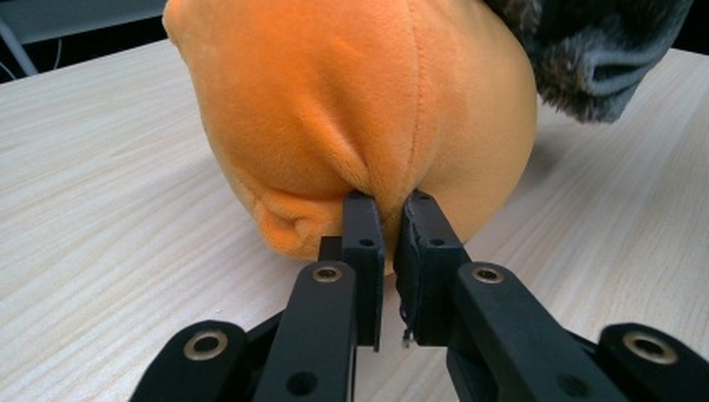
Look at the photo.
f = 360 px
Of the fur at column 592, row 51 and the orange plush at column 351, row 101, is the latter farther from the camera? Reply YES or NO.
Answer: NO
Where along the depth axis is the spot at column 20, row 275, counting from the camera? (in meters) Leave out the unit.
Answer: 0.154
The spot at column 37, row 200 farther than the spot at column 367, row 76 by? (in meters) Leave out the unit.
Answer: 0.091
